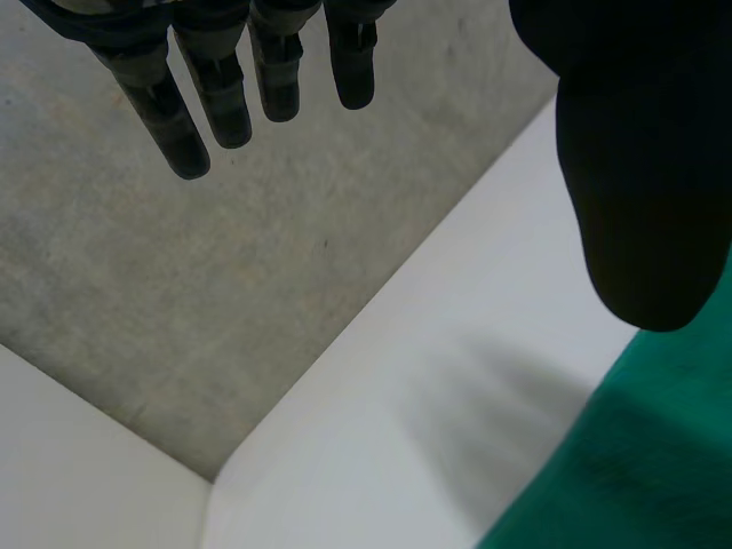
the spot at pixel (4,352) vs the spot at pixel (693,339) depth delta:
33.2 cm
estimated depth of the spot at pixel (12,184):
52.7 cm
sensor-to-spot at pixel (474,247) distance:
48.3 cm
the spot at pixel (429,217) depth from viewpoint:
64.1 cm
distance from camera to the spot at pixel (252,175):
58.2 cm
